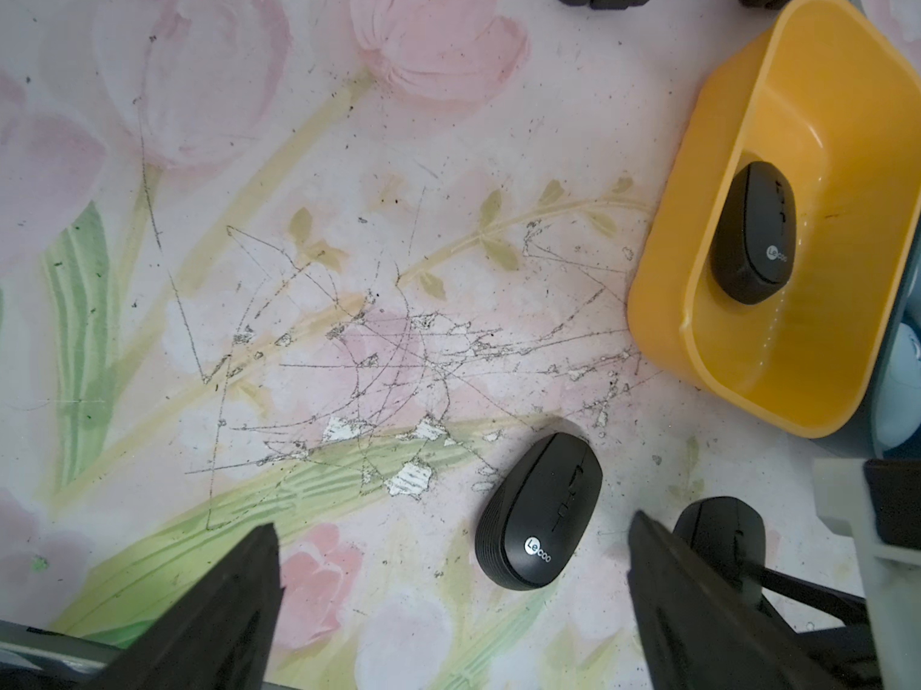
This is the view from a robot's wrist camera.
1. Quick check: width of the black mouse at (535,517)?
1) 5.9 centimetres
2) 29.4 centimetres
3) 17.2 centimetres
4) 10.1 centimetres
1
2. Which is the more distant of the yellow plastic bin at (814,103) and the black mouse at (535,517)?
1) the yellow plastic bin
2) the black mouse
1
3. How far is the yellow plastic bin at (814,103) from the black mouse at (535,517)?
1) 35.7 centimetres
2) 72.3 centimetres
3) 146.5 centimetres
1
